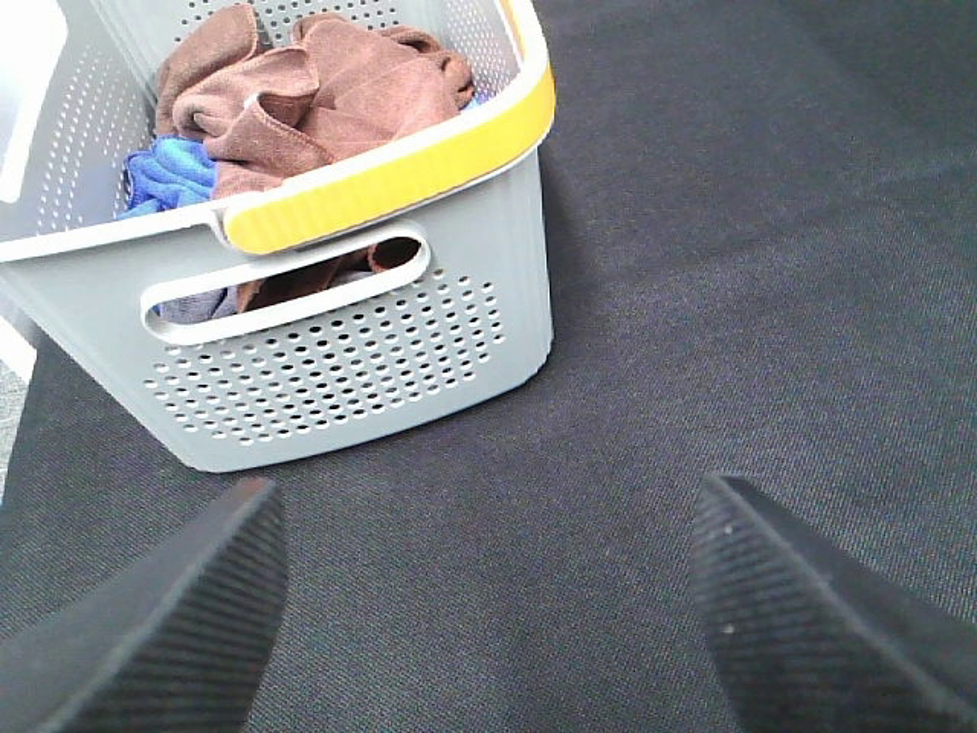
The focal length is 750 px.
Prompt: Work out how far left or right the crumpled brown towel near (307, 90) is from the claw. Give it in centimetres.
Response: My estimate is 10.7 centimetres to the left.

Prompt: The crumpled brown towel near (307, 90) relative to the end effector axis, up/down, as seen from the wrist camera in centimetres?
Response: 4.6 centimetres up.

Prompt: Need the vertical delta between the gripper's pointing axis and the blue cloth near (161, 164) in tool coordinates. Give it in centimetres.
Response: 0.1 centimetres up.

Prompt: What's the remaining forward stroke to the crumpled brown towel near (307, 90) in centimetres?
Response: 40.1 centimetres or so.

